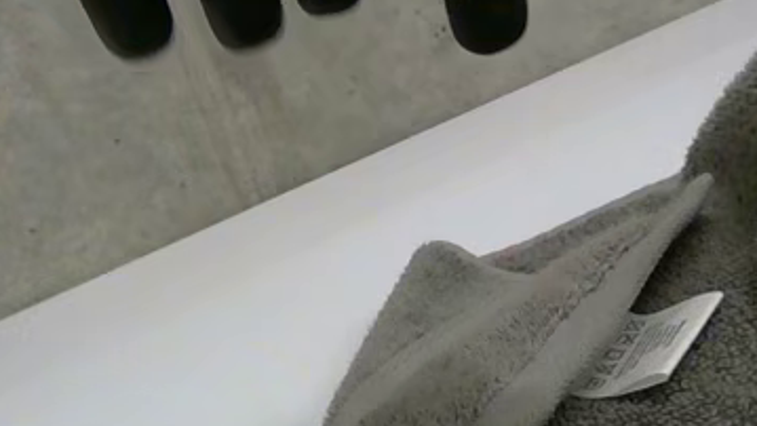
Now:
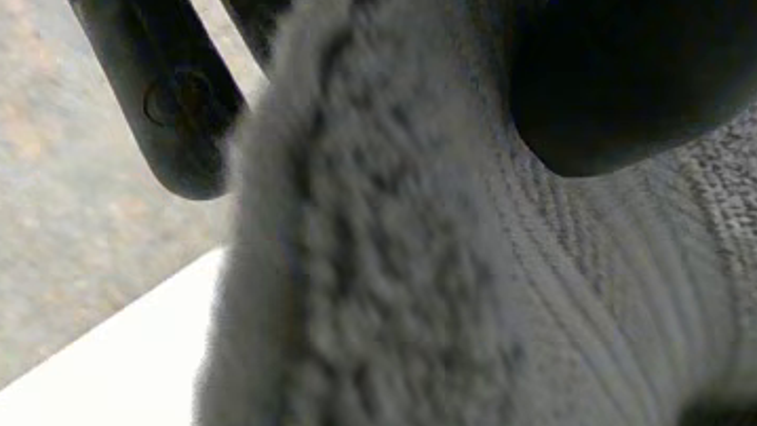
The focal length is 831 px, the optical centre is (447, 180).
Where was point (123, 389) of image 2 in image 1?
out of view
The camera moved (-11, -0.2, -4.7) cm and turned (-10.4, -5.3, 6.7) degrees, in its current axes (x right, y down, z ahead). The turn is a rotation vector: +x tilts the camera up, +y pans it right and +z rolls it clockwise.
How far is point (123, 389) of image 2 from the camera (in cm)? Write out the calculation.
In image 1: out of view, so can't triangulate
Estimated depth ~ 52.8 cm
